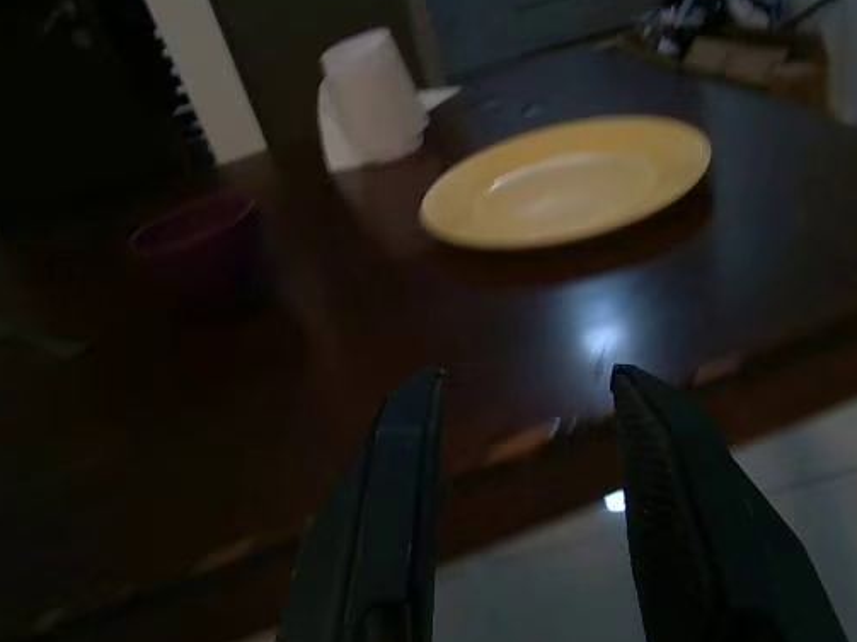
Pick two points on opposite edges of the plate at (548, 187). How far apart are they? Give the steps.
Actual size ≈ 19.1 cm
Opposite edges: (422, 219), (709, 147)
Size in pixels = √((709 − 422)² + (219 − 147)²) = 296 px
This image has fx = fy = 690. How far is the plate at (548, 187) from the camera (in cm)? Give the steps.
Depth = focal length × actual size ÷ size in pixels = 690 × 19.1 ÷ 296 = 44.5 cm
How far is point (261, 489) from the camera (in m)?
0.302
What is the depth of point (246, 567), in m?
0.274
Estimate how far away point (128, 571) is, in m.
0.282
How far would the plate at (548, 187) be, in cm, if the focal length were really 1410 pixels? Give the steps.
Depth = focal length × actual size ÷ size in pixels = 1410 × 19.1 ÷ 296 = 91.0 cm
